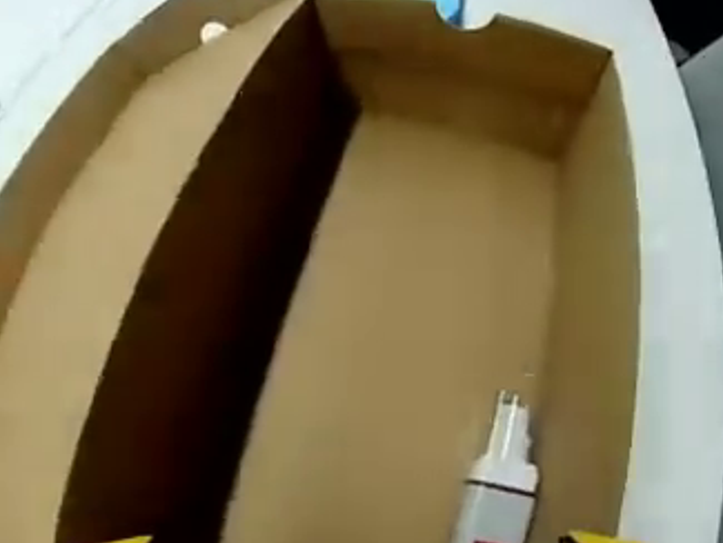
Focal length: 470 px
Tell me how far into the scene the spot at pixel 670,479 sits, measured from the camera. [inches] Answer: ~7.3 inches
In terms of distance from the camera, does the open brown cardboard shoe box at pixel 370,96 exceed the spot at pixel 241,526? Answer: Yes
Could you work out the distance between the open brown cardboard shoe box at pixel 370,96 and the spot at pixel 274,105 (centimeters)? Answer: ~7.9 centimeters
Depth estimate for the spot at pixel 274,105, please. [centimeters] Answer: ~19.8 centimeters
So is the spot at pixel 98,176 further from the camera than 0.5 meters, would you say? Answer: No
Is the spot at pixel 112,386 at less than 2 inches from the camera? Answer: No
